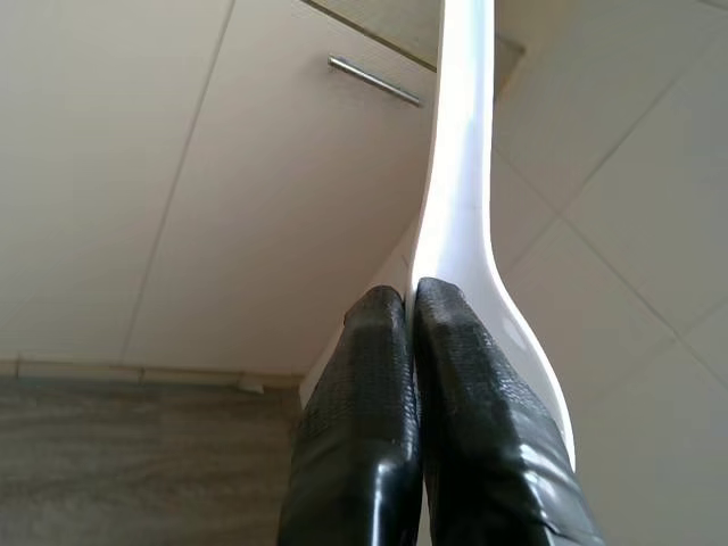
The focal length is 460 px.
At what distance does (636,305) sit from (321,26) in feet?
1.635

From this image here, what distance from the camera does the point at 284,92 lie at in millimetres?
638

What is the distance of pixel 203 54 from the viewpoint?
1.894 ft

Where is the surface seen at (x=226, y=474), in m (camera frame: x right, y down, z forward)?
(-0.264, 0.398, 0.874)

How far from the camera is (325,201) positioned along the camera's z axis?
800mm

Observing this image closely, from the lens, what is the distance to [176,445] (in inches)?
34.28

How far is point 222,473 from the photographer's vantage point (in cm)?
87.2

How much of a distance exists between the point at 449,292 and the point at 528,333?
0.026 m

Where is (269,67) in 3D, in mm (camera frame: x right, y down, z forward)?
(-127, -264, 610)

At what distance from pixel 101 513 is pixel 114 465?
0.076m

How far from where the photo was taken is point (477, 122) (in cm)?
11.9

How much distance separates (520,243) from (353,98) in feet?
1.034

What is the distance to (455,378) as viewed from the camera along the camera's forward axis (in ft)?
0.206

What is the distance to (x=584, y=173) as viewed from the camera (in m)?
0.549

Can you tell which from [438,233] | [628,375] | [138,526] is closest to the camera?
[438,233]

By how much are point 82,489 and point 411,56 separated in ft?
2.957

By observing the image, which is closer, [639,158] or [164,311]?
[639,158]

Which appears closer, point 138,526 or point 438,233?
point 438,233

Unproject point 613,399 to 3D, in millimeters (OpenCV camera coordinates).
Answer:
(253, 136, 467)

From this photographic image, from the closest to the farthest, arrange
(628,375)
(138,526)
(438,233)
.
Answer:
(438,233) < (628,375) < (138,526)

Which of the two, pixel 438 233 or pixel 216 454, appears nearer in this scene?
pixel 438 233

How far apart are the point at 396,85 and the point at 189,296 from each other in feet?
1.723

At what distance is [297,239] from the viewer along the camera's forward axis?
83.6 cm
